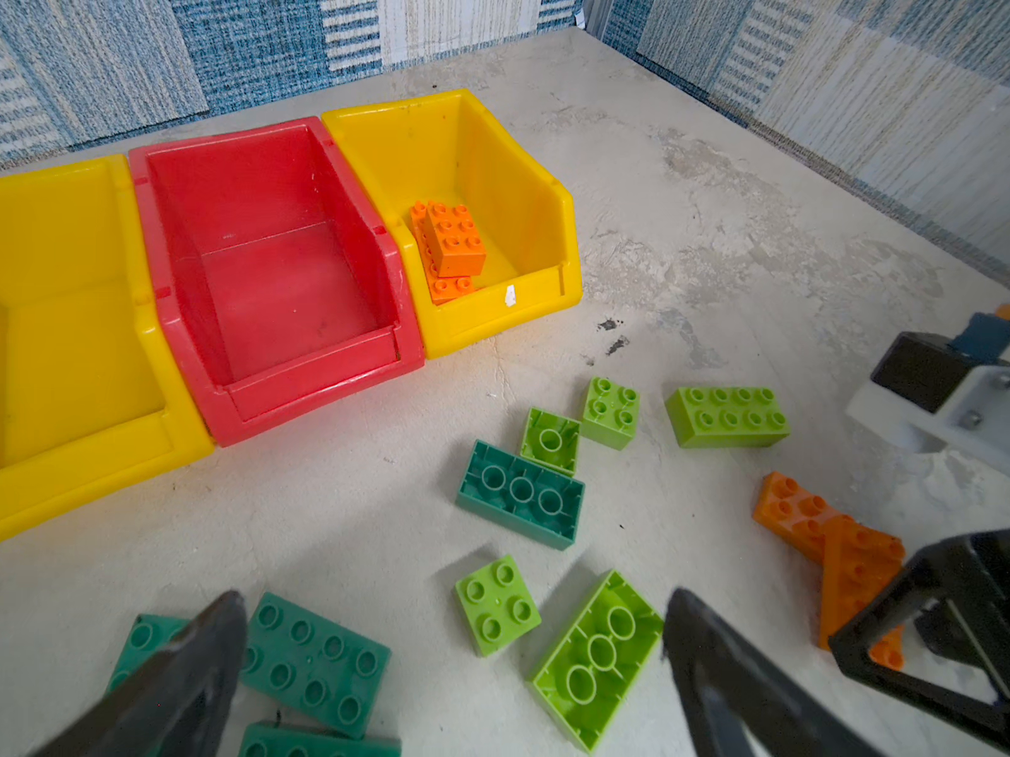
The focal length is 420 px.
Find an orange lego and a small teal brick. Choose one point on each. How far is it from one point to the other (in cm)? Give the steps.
Orange lego: pixel (796, 513), depth: about 24.7 cm
Small teal brick: pixel (526, 498), depth: about 23.2 cm
Gap in the image plane: about 16.1 cm
Depth gap = 24.7 - 23.2 = 1.5 cm
Total distance = sqrt(gap in the image plane^2 + depth gap^2) = sqrt(16.1^2 + 1.5^2) = 16.2 cm
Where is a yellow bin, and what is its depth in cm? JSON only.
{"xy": [34, 405], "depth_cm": 25.1}
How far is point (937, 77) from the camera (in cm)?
41.3
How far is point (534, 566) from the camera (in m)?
0.228
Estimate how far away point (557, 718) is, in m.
0.179
